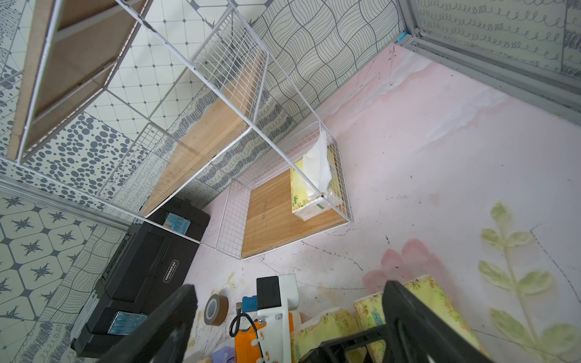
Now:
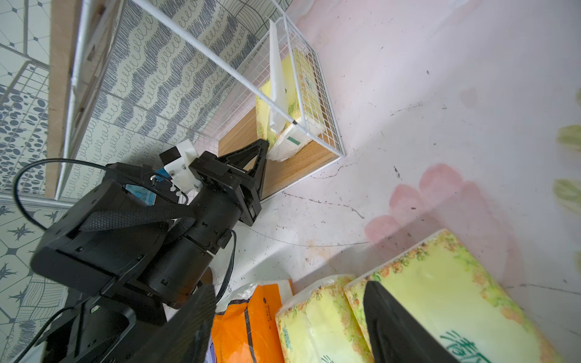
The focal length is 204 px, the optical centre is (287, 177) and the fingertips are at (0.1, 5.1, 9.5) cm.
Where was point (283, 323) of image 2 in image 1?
[296, 341]
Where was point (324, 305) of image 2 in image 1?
[329, 327]
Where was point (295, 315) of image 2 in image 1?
[306, 334]
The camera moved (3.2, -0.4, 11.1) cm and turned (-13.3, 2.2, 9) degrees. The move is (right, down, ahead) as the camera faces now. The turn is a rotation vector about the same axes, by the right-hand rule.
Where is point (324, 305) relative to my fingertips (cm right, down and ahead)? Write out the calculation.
In image 1: (329, 327)
Lens distortion: small, but non-square pixels can throw off triangulation
Estimated depth ≈ 18.5 cm
Right of the camera ≈ 3.4 cm
Down from the camera ≈ 10.9 cm
From the fingertips = (right, down, depth) - fingertips = (3.4, 10.9, 18.5) - (0.1, 5.1, 9.5) = (3.3, 5.8, 9.0) cm
Is that point where the fingertips would close? no
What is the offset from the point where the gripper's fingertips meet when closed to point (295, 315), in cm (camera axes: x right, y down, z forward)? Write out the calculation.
In image 1: (306, 334)
Lens distortion: small
With the camera's turn undone = (306, 334) rotated by (13.3, -2.2, -9) degrees = (314, 265)
Parallax in y = 265 - 315 = -50 px
Pixels from centre = 265 - 177 = 88 px
Depth = (focal length * move down - pixels from centre * move ahead) / parallax = (204 * (-0.4) - 88 * 11.1) / (-50) = (-81.6 - 976.8) / (-50) = -1058.4 / (-50) = 21.2 cm
Right of the camera ≈ 0.8 cm
Down from the camera ≈ 13.4 cm
From the fingertips = (right, down, depth) - fingertips = (0.8, 13.4, 21.2) - (0.1, 5.1, 9.5) = (0.7, 8.3, 11.7) cm
Is that point where the fingertips would close? no
